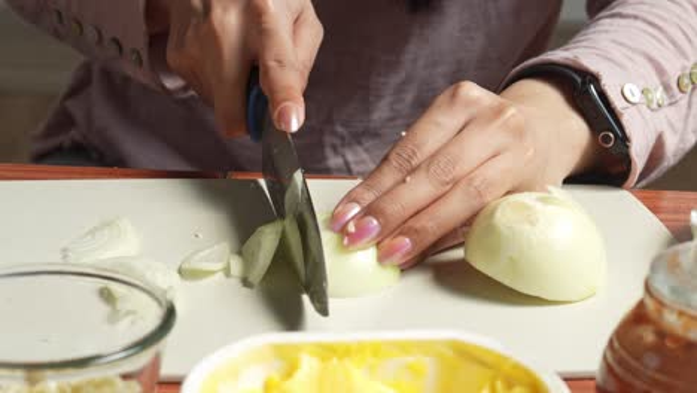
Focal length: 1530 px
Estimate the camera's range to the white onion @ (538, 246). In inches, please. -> 30.5in
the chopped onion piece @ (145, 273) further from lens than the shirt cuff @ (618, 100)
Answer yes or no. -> no
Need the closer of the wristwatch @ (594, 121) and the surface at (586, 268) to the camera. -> the surface at (586, 268)
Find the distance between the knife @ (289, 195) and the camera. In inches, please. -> 32.2in
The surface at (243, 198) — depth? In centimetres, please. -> 90.1cm
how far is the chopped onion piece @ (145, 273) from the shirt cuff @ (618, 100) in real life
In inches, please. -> 12.5in
